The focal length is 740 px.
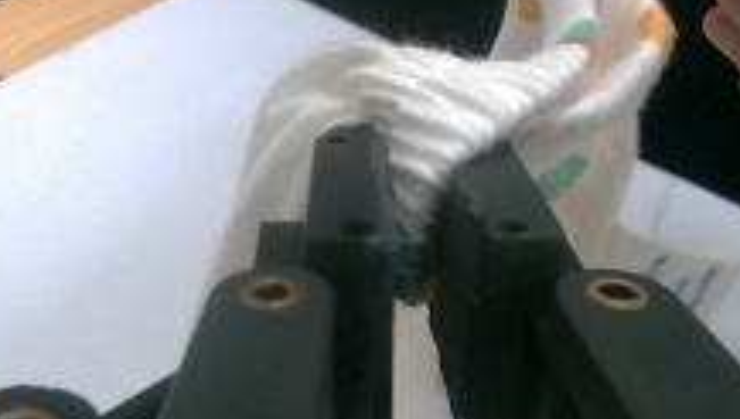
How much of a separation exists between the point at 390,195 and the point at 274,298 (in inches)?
1.27

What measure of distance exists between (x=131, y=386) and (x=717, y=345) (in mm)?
289

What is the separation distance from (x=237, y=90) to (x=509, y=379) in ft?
1.438

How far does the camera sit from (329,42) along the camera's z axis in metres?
0.581

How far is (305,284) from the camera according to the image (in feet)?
0.258

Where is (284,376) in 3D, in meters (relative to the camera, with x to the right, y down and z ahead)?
(-0.008, 0.015, 0.065)

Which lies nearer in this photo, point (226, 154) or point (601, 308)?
point (601, 308)

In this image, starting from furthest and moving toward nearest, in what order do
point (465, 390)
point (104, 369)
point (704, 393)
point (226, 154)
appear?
point (226, 154)
point (104, 369)
point (465, 390)
point (704, 393)

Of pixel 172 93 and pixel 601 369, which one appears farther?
pixel 172 93

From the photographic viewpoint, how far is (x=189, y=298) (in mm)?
360

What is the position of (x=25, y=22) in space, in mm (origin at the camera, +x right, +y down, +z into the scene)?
(-252, -136, 540)

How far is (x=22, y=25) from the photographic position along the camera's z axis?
53.7 centimetres

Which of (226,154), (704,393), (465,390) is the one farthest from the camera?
(226,154)

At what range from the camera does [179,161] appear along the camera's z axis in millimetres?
435

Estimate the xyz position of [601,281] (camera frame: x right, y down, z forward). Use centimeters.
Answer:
(2.5, 0.8, 8.0)

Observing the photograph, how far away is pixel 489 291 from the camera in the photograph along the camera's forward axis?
8.5cm

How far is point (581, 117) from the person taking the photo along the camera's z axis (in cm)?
12.8

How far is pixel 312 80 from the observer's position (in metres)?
0.126

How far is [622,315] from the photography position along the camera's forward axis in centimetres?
7.4

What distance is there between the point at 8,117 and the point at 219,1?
21.6 centimetres

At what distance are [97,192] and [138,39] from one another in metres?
0.164

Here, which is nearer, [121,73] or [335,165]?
[335,165]

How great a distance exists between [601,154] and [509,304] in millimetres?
67
